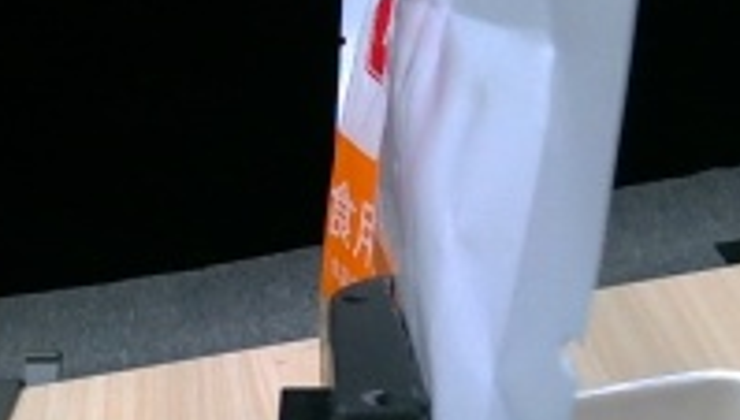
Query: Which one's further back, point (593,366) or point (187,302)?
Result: point (187,302)
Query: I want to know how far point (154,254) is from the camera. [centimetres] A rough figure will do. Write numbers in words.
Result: one hundred eleven centimetres
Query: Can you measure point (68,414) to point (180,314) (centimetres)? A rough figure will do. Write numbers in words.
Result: ninety centimetres
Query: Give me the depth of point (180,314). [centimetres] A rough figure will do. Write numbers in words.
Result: one hundred twenty-five centimetres
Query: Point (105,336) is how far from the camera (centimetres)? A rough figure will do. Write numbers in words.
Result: one hundred twenty-three centimetres
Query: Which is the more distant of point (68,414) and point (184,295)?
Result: point (184,295)
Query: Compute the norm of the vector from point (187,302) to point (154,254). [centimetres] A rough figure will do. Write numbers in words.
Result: eighteen centimetres
